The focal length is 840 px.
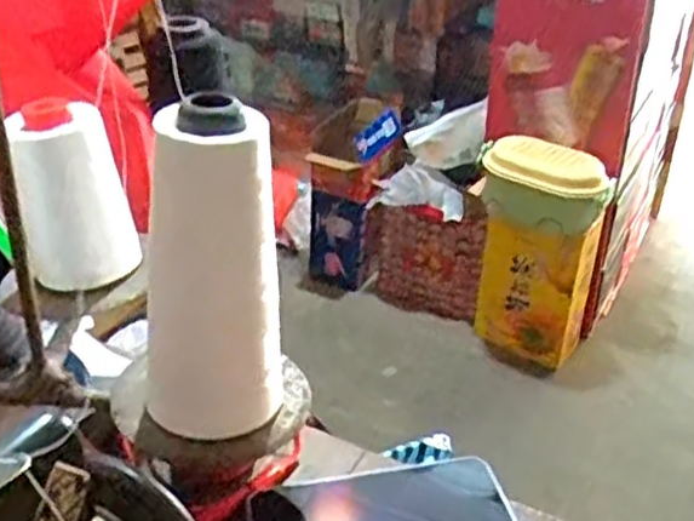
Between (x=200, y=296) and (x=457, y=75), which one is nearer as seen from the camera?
(x=200, y=296)

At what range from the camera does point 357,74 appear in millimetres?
2191

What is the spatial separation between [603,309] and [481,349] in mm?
389

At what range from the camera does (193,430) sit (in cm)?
44.4

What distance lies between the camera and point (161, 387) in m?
0.443

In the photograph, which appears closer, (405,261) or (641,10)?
(641,10)

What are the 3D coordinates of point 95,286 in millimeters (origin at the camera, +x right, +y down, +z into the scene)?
(-153, 16, 514)

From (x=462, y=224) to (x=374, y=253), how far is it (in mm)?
272

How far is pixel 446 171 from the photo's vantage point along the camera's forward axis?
1.751m

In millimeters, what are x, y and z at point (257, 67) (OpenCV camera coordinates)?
(-206, -444, 1930)

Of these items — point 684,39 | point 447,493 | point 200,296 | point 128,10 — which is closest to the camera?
point 200,296

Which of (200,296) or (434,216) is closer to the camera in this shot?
(200,296)

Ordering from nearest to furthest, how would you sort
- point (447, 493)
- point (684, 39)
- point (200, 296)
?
point (200, 296) < point (447, 493) < point (684, 39)

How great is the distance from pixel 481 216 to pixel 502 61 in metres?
0.319

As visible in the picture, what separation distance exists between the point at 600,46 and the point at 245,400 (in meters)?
1.198

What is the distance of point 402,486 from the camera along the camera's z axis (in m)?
0.512

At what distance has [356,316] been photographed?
6.007ft

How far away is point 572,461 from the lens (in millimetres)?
1471

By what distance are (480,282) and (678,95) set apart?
2.351 feet

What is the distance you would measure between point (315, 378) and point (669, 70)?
1.065 meters

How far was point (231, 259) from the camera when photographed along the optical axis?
408mm

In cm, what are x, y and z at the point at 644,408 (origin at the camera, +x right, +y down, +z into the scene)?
(60.5, 30.2, 167.8)

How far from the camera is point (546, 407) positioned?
160.3 cm
